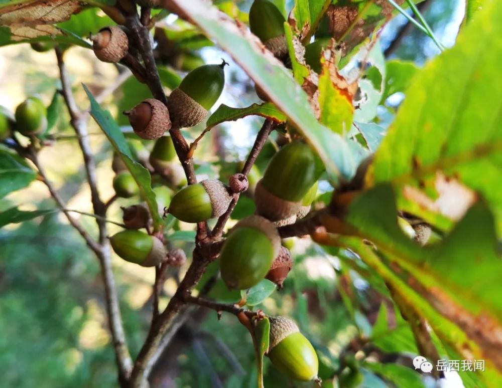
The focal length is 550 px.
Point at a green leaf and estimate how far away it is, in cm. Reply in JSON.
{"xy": [126, 156], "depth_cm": 16.6}
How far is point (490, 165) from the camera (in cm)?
10.6
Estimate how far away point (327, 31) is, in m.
0.17
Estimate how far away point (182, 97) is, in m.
0.16
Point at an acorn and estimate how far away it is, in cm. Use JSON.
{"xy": [286, 182], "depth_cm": 12.4}
